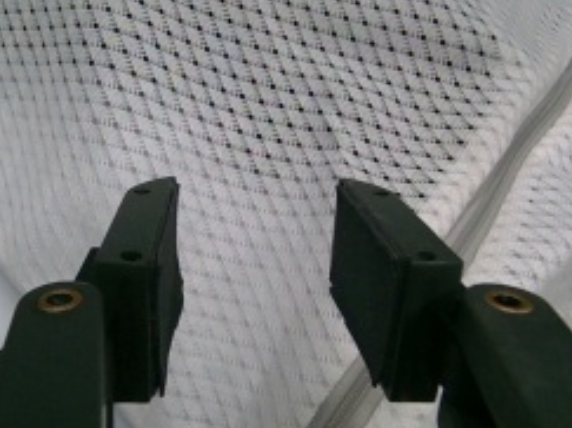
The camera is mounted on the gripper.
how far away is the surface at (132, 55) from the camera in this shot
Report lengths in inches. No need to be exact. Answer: Depth: 7 inches.
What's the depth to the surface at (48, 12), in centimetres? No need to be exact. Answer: 19 centimetres, roughly.
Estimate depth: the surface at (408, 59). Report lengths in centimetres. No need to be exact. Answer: The surface at (408, 59) sits about 19 centimetres away.
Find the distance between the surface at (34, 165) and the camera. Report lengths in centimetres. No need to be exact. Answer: Estimated at 19 centimetres.
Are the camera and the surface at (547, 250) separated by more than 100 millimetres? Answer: yes
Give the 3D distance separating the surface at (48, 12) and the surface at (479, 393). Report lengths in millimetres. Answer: approx 193 millimetres
